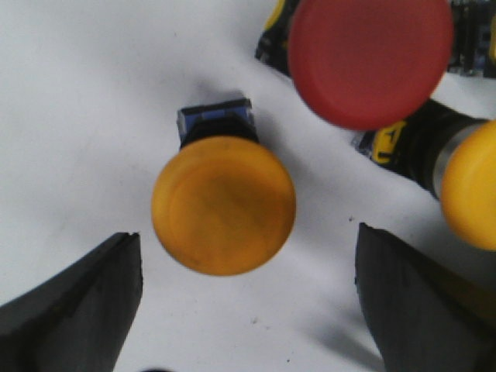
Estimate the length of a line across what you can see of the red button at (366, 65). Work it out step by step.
Real size ≈ 3.7 cm
Edges: (288, 65), (447, 65)
Apparent size = 447 − 288 = 159 px
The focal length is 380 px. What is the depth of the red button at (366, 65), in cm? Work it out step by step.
Depth = focal length × real size ÷ apparent size = 380 × 3.7 ÷ 159 = 8.8 cm
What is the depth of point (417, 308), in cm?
8.5
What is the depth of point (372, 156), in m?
0.148
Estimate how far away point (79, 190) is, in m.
0.171
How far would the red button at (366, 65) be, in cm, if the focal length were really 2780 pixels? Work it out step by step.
Depth = focal length × real size ÷ apparent size = 2780 × 3.7 ÷ 159 = 64.7 cm
